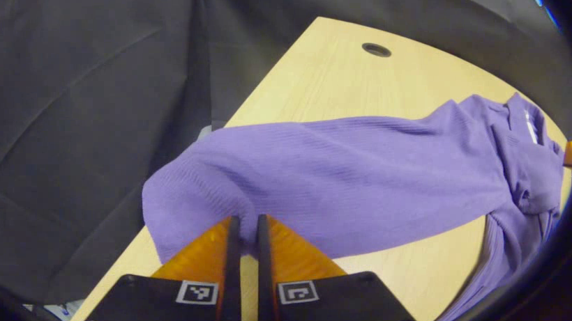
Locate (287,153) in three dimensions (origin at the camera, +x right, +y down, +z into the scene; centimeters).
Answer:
(0.2, -0.6, 18.6)

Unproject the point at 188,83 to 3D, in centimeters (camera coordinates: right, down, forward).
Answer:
(-37.7, -33.6, 76.1)

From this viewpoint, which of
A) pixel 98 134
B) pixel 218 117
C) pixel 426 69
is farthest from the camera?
pixel 218 117

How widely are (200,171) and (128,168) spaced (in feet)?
2.22

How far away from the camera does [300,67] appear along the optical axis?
30.8 centimetres

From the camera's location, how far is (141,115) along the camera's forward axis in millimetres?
611

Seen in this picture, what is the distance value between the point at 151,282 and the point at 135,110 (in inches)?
27.82

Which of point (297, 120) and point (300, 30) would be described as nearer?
point (297, 120)

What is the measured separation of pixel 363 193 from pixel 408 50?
0.44m

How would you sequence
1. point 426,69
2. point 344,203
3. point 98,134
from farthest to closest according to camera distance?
point 98,134, point 426,69, point 344,203

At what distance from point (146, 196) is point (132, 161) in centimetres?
65.8

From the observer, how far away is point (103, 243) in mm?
603

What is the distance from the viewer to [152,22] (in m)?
0.46

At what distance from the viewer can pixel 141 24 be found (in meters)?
0.43

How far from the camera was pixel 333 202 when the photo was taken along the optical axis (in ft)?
0.56

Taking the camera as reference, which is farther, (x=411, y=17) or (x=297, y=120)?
(x=411, y=17)

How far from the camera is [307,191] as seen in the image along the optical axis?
17.5 cm

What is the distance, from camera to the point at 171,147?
0.83 m

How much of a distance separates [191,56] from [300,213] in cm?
80.6

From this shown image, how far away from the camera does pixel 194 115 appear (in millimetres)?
885

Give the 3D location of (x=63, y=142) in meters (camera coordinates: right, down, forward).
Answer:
(-0.577, -0.025, 0.367)

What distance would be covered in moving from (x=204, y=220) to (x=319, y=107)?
0.628ft

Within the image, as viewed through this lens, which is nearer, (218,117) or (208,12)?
(208,12)
